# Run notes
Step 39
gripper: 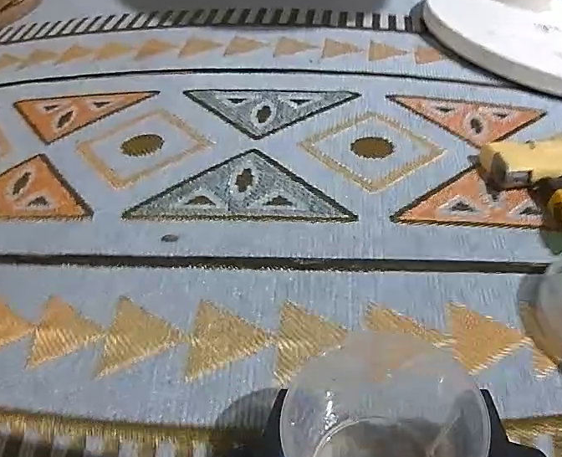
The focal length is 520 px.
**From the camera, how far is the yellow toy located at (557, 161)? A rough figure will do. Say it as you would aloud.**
twenty centimetres

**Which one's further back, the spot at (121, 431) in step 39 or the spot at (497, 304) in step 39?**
the spot at (497, 304) in step 39

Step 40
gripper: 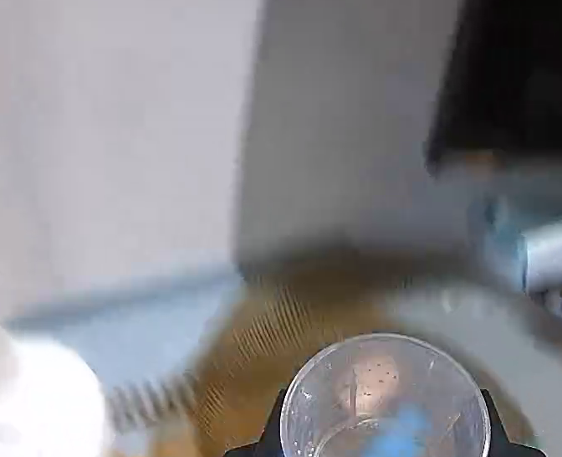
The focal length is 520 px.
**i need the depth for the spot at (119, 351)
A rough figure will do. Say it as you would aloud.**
thirty-six centimetres

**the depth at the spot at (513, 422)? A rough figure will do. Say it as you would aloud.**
thirty-three centimetres

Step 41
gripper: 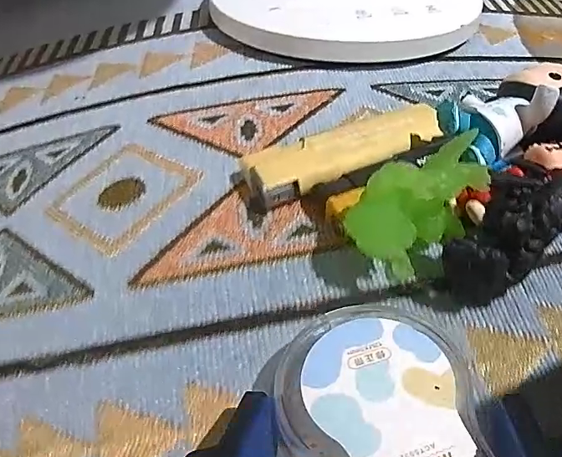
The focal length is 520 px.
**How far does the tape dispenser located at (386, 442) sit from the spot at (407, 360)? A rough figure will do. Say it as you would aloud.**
two centimetres

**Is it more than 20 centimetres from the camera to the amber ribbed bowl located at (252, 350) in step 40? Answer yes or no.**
yes

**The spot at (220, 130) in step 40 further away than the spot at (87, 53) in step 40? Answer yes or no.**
yes

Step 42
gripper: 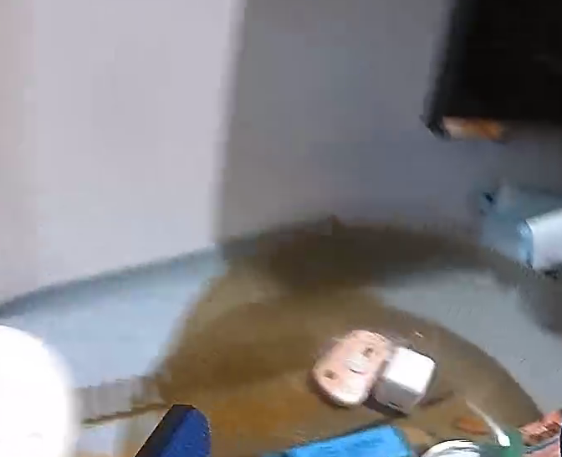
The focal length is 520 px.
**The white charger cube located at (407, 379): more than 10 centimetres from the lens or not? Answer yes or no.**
yes

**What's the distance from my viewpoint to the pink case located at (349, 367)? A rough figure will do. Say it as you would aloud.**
thirty-two centimetres

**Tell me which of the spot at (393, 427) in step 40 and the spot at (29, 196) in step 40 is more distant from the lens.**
the spot at (29, 196) in step 40

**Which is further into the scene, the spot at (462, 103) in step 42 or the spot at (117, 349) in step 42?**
the spot at (117, 349) in step 42

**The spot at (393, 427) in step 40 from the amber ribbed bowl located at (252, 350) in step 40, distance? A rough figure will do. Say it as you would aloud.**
twenty centimetres

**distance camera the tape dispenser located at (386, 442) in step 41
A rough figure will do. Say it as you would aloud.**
ten centimetres

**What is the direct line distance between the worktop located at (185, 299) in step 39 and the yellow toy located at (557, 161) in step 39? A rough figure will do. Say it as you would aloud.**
sixteen centimetres

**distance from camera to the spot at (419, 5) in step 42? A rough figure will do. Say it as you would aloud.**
thirty-five centimetres

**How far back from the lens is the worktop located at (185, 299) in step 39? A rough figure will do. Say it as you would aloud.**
sixteen centimetres

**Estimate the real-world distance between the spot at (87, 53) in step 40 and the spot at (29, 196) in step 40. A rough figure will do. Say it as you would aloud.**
ten centimetres

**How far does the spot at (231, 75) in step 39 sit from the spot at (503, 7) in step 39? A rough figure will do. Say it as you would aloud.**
nineteen centimetres

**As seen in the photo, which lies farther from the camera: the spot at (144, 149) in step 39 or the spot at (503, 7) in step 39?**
the spot at (503, 7) in step 39

